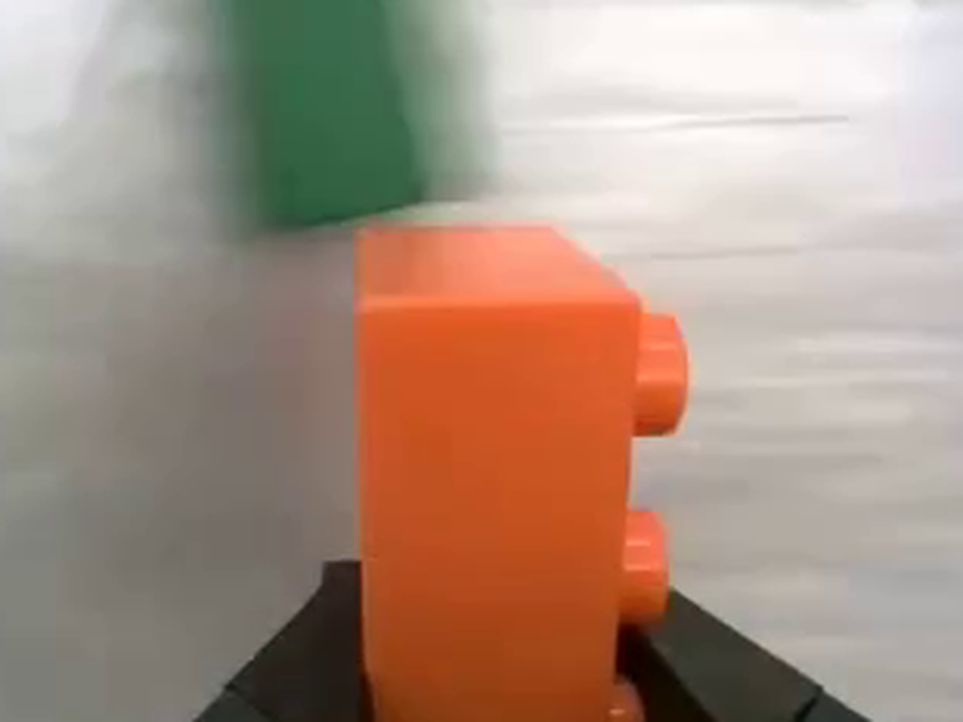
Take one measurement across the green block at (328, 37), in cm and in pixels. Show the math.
Real size ≈ 2.3 cm
Endpoints: (230, 51), (408, 26)
Apparent size = √((408 − 230)² + (51 − 26)²) = 180 px
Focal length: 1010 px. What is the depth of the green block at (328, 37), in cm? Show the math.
Depth = focal length × real size / apparent size = 1010 × 2.3 / 180 = 12.9 cm
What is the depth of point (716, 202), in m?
0.139
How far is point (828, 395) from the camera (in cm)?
14.9
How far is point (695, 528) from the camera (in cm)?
15.0
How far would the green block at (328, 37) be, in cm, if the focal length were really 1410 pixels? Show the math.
Depth = focal length × real size / apparent size = 1410 × 2.3 / 180 = 18.0 cm
